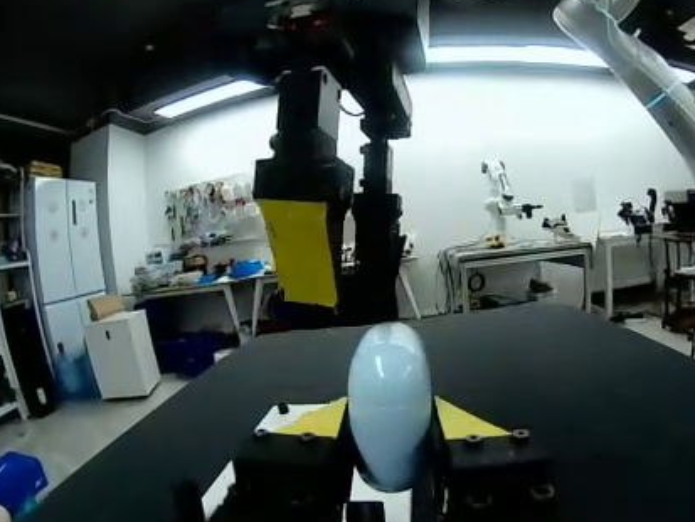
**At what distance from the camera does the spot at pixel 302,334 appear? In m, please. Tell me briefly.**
Maybe 0.74 metres.

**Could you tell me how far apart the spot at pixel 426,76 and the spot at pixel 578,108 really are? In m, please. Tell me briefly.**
1.56 metres or so.

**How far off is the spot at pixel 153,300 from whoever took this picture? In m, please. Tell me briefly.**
Its depth is about 3.07 metres.

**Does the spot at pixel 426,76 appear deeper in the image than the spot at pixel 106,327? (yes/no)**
yes

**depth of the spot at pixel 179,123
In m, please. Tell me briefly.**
Roughly 3.48 metres.

